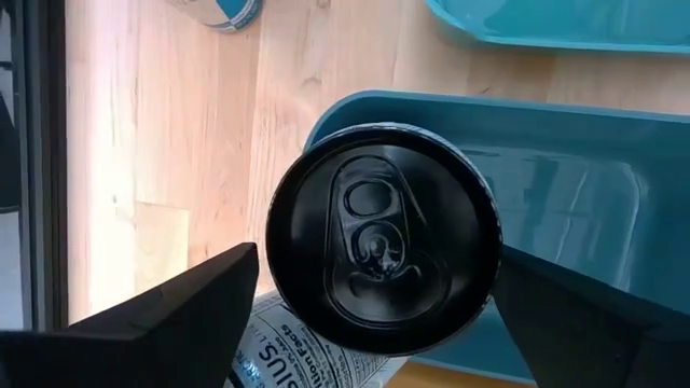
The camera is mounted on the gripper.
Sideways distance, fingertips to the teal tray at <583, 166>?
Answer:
right by 0.131 metres
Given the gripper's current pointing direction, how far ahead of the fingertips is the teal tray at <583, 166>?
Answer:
0.106 metres
